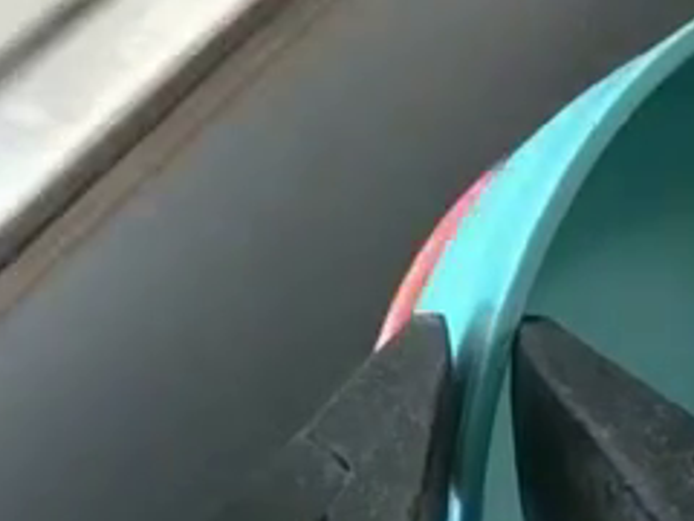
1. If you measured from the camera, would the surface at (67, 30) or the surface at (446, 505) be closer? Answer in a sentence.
Between the surface at (67, 30) and the surface at (446, 505), the one more in the foreground is the surface at (446, 505).
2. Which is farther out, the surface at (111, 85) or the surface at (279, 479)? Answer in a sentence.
Between the surface at (111, 85) and the surface at (279, 479), the greater distance from the camera belongs to the surface at (111, 85).
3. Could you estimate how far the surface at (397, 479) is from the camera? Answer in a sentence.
Along the camera's viewing axis, the surface at (397, 479) is 6.8 cm out.
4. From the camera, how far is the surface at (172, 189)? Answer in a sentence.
Relative to the camera, the surface at (172, 189) sits at a depth of 52.2 cm.
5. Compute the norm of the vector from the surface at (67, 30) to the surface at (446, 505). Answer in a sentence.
The straight-line distance between the surface at (67, 30) and the surface at (446, 505) is 186.9 cm.
